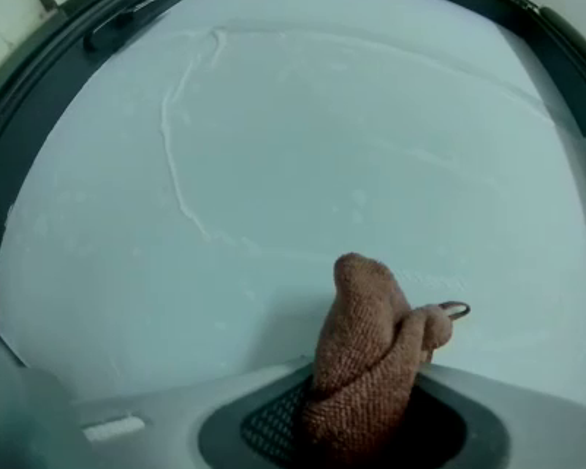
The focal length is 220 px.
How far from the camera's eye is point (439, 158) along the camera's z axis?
13.9 centimetres

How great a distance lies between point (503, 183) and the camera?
0.415ft

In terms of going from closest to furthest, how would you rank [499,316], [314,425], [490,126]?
[314,425]
[499,316]
[490,126]

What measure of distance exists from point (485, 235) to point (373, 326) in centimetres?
11.6

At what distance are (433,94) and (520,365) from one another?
24.6 centimetres

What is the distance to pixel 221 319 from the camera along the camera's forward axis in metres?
0.121

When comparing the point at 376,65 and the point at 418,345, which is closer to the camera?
the point at 418,345

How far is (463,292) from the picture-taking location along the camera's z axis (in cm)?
10.7

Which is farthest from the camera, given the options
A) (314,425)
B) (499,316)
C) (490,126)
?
(490,126)

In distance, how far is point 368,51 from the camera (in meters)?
0.190

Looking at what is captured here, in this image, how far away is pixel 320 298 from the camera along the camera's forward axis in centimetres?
11.8

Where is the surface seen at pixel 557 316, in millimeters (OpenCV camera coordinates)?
(199, 65, 86)

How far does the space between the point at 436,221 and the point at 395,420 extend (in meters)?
0.118

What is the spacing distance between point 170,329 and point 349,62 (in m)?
0.263

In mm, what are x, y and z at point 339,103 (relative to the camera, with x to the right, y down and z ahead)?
(33, -108, 164)

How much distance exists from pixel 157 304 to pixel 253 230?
0.245 ft

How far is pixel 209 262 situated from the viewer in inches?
5.21

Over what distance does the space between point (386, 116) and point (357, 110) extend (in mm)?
24

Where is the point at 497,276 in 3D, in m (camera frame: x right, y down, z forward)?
(0.136, 0.029, 0.106)

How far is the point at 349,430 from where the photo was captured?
0.192 feet

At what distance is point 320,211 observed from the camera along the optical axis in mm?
135

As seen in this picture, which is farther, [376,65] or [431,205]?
[376,65]

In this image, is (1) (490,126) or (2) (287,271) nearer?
(2) (287,271)
